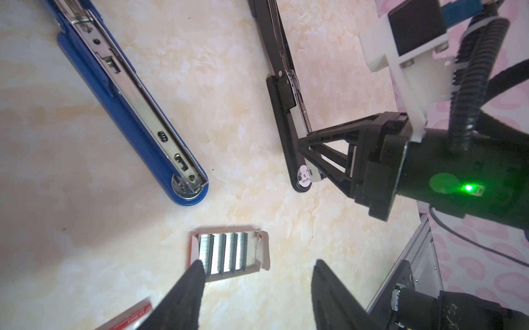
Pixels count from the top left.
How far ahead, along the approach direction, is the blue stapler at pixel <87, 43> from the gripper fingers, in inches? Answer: The blue stapler at pixel <87, 43> is 3.3 in ahead.
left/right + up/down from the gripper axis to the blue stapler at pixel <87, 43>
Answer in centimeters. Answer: To center the blue stapler at pixel <87, 43> on the tool axis, the gripper moves 11.1 cm to the left and 10.0 cm up.
